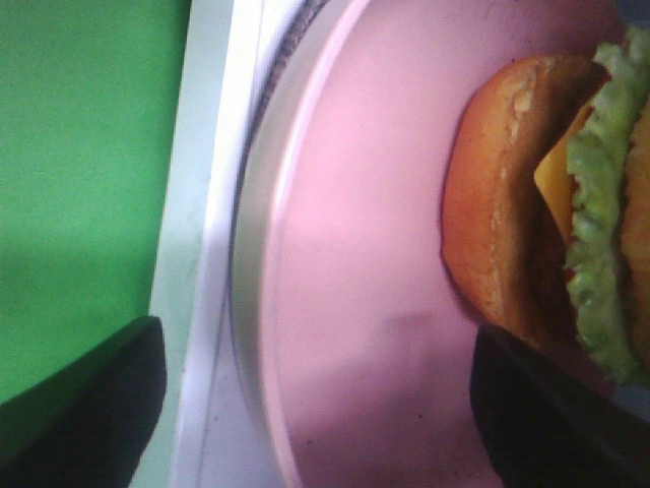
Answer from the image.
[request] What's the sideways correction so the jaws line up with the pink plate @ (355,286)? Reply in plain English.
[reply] Lining my fingers up with the pink plate @ (355,286) takes a sideways move of 0.9 cm right.
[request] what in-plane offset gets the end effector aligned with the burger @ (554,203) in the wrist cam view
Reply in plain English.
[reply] The gripper is lined up with the burger @ (554,203) once it moves 5.8 cm right and 3.1 cm up.
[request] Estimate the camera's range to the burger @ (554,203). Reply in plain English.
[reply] Seen from the camera, the burger @ (554,203) lies at a depth of 12.8 cm.
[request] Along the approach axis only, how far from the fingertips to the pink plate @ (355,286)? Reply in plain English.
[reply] The forward offset of the pink plate @ (355,286) from the gripper's fingertips along the tool axis is 2.6 cm.
